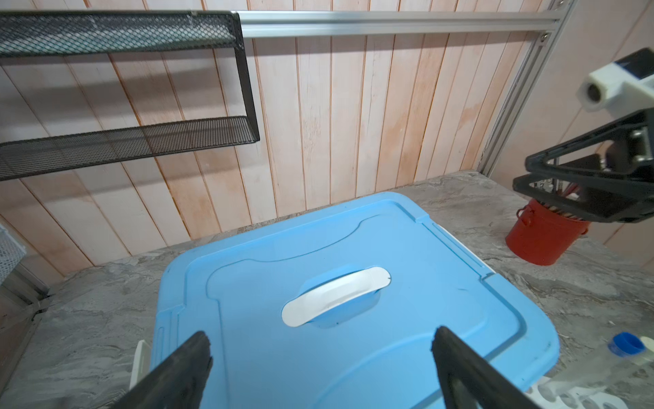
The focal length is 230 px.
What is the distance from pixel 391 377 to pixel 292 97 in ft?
1.461

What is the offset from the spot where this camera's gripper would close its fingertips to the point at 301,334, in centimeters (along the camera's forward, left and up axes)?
(10.4, 1.6, -4.9)

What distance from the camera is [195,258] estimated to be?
25.9cm

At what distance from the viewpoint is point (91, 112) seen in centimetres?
35.3

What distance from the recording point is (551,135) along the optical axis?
61.1cm

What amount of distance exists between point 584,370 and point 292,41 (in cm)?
57.2

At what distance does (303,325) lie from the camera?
0.204 meters

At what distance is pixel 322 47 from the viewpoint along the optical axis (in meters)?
0.427

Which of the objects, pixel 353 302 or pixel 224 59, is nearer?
pixel 353 302

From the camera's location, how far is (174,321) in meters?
0.207

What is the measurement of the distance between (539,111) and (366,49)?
531 mm

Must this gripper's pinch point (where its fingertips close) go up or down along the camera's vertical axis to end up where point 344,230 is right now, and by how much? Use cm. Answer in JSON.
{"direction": "up", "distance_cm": 2.7}

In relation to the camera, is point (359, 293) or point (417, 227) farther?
point (417, 227)

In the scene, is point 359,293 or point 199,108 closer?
point 359,293

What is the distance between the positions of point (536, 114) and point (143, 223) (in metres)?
1.010

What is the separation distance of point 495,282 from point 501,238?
15.18 inches

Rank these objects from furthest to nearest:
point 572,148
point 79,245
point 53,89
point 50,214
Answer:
point 79,245, point 50,214, point 53,89, point 572,148

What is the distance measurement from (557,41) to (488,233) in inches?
18.46

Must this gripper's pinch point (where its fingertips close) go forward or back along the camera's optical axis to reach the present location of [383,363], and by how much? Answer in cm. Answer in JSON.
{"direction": "forward", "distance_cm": 8.8}

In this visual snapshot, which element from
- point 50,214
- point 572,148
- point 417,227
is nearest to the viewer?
point 572,148

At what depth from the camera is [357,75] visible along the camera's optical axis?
0.479m

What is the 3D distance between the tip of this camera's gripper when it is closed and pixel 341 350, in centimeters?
11.1

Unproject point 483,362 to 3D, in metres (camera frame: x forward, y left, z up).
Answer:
(0.072, -0.052, -0.045)

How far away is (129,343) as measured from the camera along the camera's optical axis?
0.364 meters

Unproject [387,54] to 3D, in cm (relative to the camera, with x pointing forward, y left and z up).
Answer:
(47.8, -14.1, 30.6)

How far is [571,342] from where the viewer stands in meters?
0.363

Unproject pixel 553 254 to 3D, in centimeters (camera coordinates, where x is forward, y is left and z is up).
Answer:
(45.3, -46.4, -7.9)
